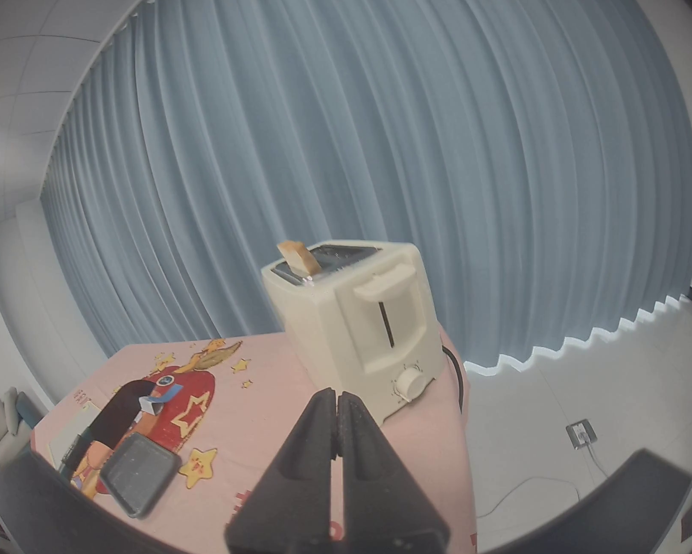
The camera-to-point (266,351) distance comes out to 40 centimeters.
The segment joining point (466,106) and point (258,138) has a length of 78 centimeters.
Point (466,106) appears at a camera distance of 59 centimeters.
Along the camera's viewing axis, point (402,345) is 20 centimeters out.
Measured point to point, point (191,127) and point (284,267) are 106 centimeters apart.
